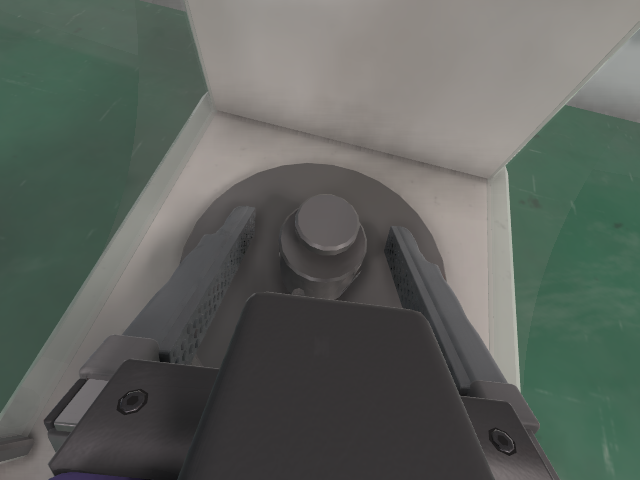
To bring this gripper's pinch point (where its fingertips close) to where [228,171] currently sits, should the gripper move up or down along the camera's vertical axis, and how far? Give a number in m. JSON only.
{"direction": "up", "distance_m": 0.046}

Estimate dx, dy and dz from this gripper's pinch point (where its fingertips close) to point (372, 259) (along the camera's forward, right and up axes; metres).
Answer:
(0.014, 0.031, -0.018)

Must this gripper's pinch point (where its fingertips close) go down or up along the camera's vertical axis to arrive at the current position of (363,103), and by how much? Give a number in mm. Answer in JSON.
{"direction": "up", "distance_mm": 91}

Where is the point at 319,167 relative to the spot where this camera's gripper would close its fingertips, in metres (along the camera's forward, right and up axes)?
(0.042, -0.001, 0.045)

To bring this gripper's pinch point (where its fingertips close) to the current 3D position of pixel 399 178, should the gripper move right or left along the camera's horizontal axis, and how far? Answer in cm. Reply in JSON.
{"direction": "right", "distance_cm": 6.2}

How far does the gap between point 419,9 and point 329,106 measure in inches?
3.21

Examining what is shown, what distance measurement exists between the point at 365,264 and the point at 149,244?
5.51 inches

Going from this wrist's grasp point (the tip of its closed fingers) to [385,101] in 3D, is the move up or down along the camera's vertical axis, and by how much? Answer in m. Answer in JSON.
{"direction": "up", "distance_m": 0.090}

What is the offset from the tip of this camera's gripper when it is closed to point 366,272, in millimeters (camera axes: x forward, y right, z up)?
(10, 27, -25)

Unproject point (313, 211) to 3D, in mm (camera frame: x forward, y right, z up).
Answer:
(124, -3, 12)

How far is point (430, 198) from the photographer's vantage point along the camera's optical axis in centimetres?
23.2

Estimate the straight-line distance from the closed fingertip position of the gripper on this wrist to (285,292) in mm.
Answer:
41

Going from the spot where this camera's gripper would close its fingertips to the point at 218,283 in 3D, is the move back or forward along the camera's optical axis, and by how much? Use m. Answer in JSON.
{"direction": "back", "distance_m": 0.058}

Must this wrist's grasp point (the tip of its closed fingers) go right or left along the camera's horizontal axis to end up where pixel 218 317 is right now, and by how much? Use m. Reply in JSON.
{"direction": "left", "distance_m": 0.055}

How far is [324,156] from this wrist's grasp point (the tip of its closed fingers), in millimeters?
95

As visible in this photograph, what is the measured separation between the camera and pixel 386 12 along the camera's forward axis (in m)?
0.160

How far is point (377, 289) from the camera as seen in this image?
0.175m

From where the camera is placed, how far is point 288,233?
138 millimetres

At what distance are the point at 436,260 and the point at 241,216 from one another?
0.121 m

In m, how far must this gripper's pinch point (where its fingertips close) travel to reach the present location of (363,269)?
0.036
